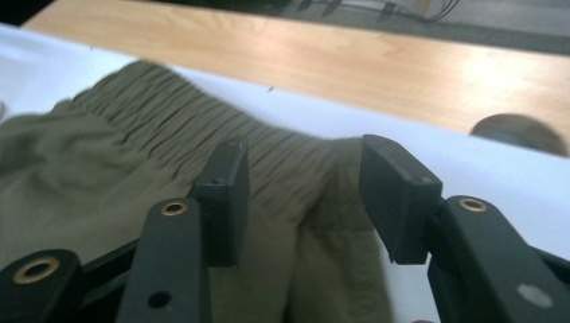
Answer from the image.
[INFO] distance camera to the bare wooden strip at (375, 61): 22.9cm
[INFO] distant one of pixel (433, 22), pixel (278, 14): Pixel (278, 14)
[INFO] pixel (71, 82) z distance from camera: 25.5cm
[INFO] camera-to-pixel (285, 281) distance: 12.0cm
